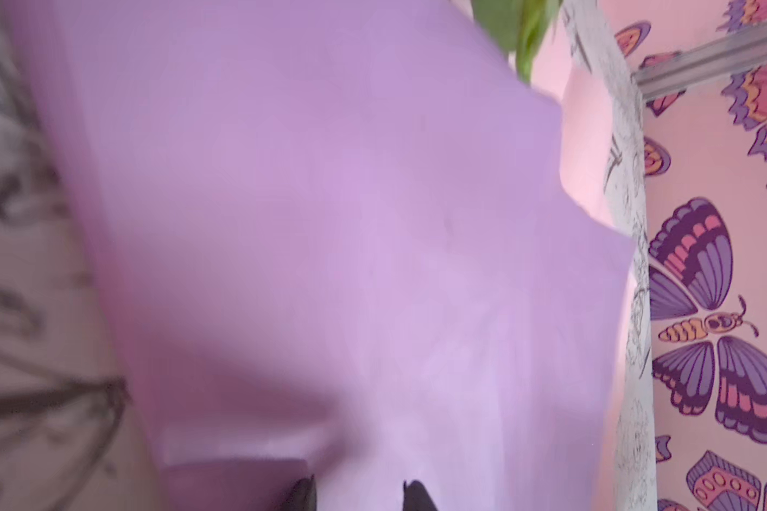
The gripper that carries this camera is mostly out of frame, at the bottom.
Question: you need to point at the lilac sheet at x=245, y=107 - up or down in your camera picture?
Answer: I'd say up.

Question: The lilac sheet: left or right of the hand?
Answer: Left, judging by the image.

Question: What's the distance to the lilac sheet from the camera position, in cm?
Answer: Roughly 7.5 centimeters from the viewpoint.

